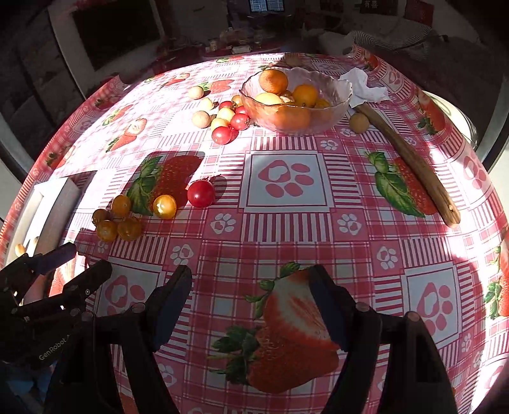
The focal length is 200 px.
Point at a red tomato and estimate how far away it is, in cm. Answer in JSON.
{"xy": [201, 193], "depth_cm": 14.7}
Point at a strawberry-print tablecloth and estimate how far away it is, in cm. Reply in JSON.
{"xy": [318, 229], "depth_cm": 13.7}
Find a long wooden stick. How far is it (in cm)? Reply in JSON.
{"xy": [410, 162], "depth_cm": 15.1}
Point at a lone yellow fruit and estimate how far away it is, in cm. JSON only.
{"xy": [359, 123], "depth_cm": 17.7}
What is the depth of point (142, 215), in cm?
16.6
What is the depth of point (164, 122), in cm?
25.6
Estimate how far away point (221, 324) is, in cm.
11.2
